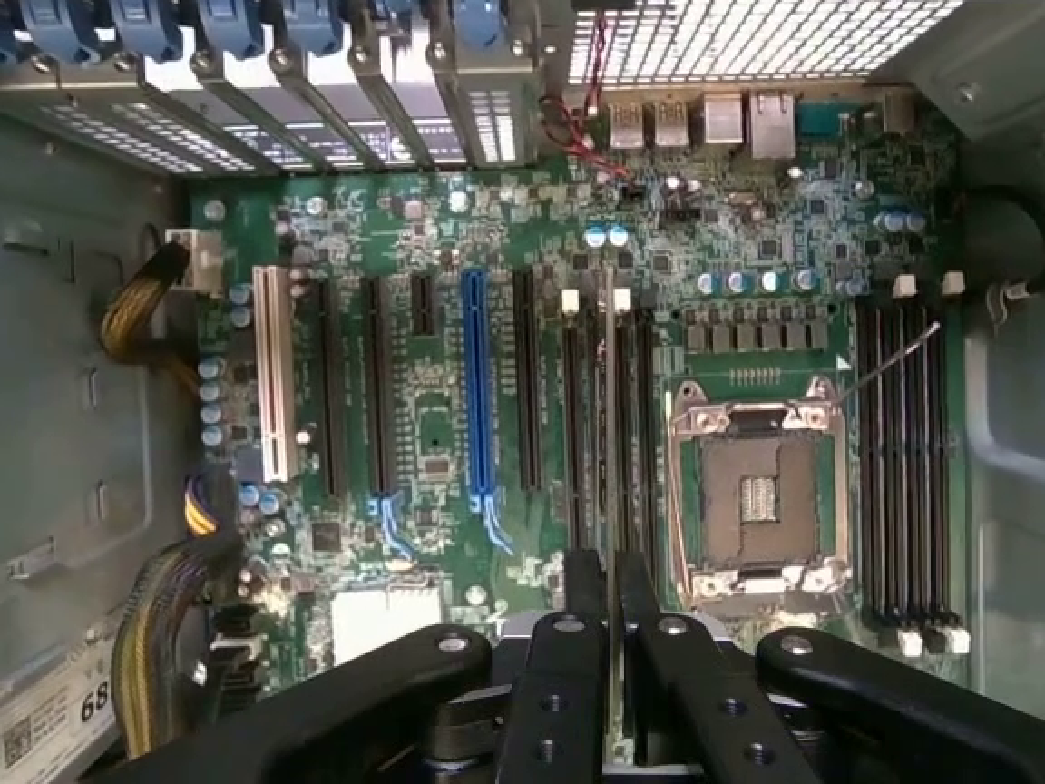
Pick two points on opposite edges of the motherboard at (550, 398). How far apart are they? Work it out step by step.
Actual size ≈ 31.5 cm
Endpoints: (201, 407), (959, 389)
Size in pixels = √((959 − 201)² + (407 − 389)²) = 758 px
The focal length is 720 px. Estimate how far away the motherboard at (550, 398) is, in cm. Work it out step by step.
Depth = focal length × actual size / size in pixels = 720 × 31.5 / 758 = 29.9 cm
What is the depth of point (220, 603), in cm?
29.5
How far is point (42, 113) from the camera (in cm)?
19.9
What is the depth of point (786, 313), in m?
0.30
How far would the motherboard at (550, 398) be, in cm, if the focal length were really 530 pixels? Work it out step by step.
Depth = focal length × actual size / size in pixels = 530 × 31.5 / 758 = 22.0 cm
